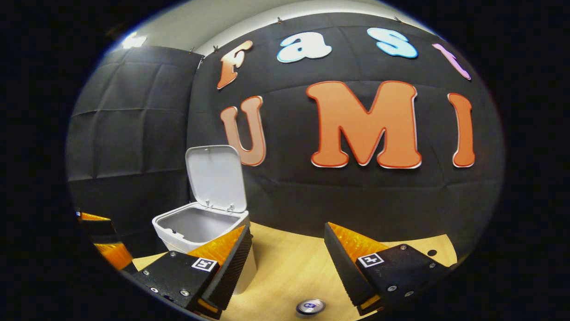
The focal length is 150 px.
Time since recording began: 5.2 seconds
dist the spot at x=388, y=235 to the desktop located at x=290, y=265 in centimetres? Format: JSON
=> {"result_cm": 39.5}
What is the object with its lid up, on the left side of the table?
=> A white bin
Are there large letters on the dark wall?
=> Yes, there are
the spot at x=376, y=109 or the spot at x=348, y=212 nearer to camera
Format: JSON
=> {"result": "spot at x=376, y=109"}
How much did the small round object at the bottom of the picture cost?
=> Can't tell from the photo
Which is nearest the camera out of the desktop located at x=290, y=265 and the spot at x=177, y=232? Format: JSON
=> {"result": "spot at x=177, y=232"}
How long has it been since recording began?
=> 5.2 seconds
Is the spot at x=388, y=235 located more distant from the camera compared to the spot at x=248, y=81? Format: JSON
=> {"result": false}
